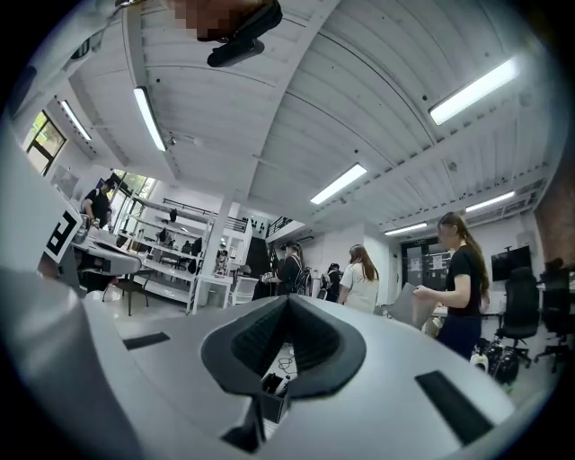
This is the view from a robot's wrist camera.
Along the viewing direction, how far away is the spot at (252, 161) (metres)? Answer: Roughly 2.137 m from the viewpoint.
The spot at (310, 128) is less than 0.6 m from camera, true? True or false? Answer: False.
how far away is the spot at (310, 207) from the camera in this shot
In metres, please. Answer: I'd estimate 3.686 m.
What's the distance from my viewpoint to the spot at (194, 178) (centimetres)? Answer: Approximately 293.3 cm.
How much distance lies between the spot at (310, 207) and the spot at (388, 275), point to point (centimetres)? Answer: Close to 347.5 cm.
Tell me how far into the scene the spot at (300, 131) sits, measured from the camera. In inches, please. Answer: 64.6 in or so.
